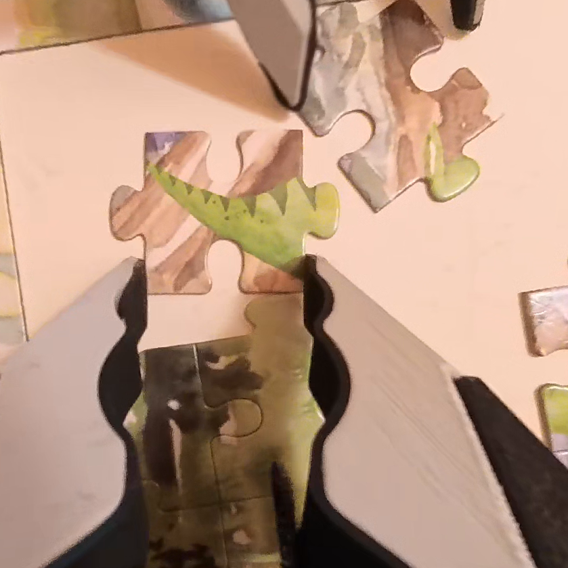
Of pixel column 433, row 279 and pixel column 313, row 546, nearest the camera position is pixel column 313, row 546.
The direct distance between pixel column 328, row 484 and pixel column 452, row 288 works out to 0.10 metres.
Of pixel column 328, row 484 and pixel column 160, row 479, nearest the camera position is pixel column 328, row 484.
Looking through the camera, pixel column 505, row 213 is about 0.16 metres away.
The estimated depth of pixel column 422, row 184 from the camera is 0.16 metres.
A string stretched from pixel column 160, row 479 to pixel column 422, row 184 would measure 0.11 metres.
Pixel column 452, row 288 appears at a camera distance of 0.16 metres.
